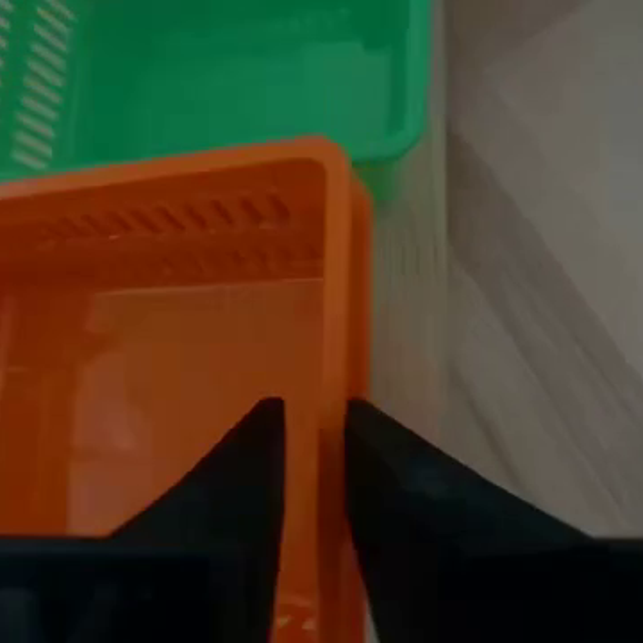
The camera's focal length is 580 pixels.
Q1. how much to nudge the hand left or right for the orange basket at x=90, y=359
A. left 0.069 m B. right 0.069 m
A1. A.

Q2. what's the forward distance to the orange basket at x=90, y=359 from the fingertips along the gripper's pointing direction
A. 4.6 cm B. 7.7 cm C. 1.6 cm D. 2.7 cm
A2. B.

